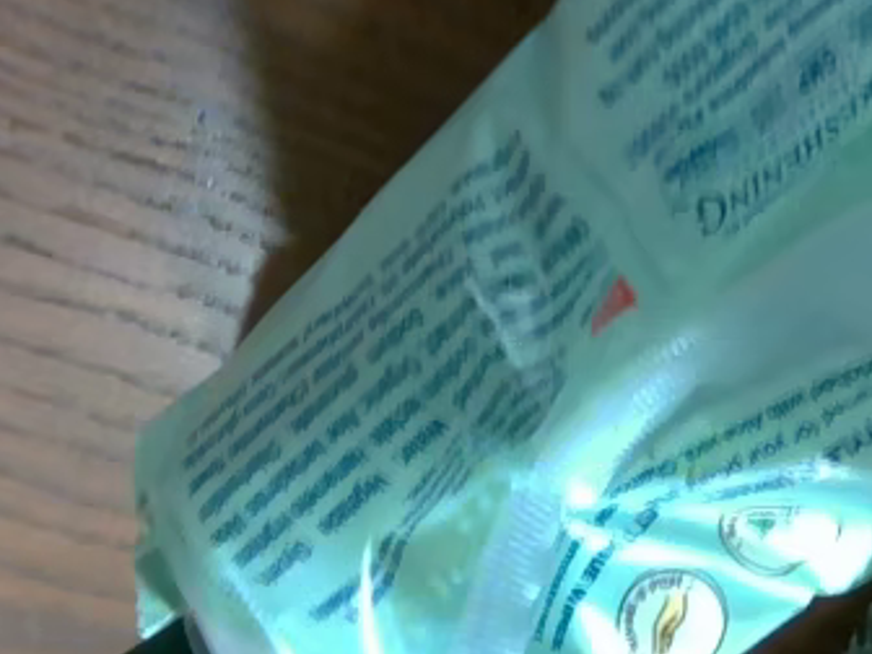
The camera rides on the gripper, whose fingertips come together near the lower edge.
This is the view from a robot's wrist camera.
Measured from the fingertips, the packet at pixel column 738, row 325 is 48 millimetres away.
